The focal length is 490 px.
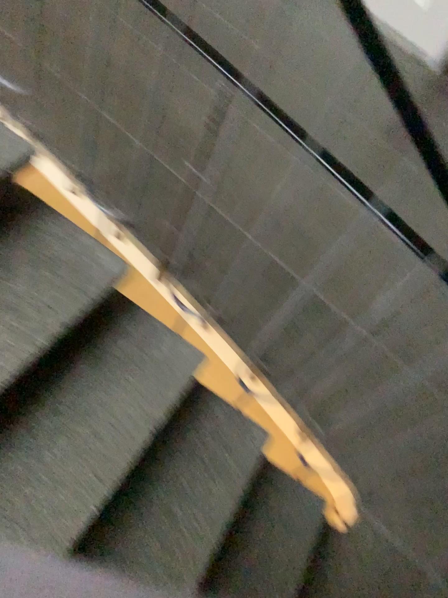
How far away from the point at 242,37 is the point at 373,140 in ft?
3.69

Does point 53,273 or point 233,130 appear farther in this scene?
point 233,130

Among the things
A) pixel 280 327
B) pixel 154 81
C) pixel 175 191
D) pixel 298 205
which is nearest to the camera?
pixel 280 327

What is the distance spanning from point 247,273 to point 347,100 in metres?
1.88

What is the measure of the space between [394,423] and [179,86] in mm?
2124

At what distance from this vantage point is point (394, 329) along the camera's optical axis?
230 centimetres

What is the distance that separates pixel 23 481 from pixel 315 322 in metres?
1.39

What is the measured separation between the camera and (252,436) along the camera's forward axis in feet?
4.79

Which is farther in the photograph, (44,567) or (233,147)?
(233,147)

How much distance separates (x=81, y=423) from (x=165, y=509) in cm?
33

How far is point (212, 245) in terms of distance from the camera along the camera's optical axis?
2236 mm

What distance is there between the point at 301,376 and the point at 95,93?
1.84 metres

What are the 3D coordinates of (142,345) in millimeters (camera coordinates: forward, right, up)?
(1329, -218, -142)

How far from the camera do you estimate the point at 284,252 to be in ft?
7.85

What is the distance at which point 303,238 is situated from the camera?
246 centimetres

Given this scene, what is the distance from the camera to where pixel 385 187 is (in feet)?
9.59

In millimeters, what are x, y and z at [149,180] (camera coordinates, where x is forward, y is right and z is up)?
(2338, -351, 536)

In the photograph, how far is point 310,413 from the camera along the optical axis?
193 centimetres

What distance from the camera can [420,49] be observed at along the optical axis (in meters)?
3.88

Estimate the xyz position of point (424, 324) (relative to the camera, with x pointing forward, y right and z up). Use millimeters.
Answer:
(2348, 960, -151)

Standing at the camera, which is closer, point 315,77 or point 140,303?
point 140,303

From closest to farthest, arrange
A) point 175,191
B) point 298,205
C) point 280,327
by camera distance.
1. point 280,327
2. point 175,191
3. point 298,205

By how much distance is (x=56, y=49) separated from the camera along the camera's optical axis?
2.57 meters
